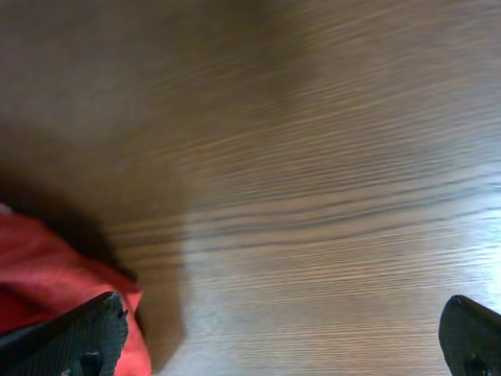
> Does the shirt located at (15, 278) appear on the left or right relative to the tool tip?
left
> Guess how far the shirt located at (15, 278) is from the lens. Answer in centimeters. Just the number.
19.5
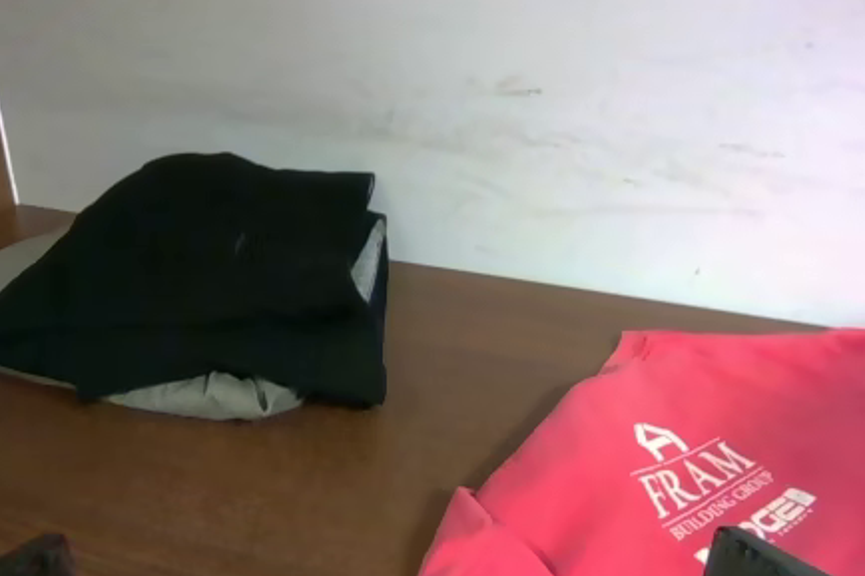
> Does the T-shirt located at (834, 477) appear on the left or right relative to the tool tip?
right
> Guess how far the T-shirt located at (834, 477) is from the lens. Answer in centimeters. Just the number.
39.3
